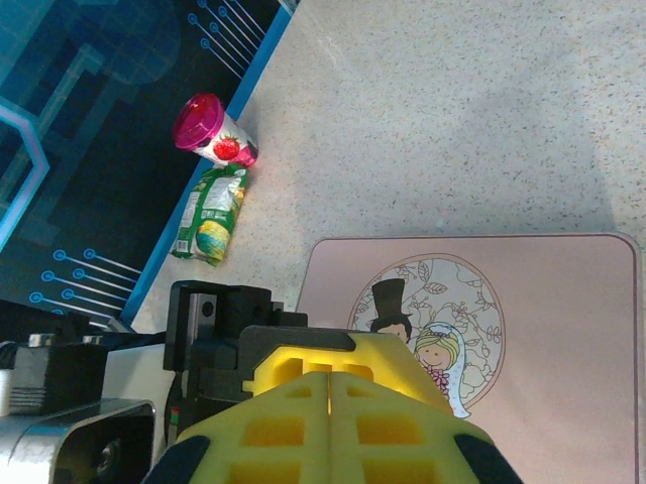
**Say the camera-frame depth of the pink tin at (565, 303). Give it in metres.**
0.23

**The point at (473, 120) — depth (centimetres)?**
42

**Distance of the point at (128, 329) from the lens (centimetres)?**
67

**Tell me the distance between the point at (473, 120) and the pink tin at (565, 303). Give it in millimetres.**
257

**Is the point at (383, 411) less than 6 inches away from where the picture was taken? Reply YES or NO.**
YES

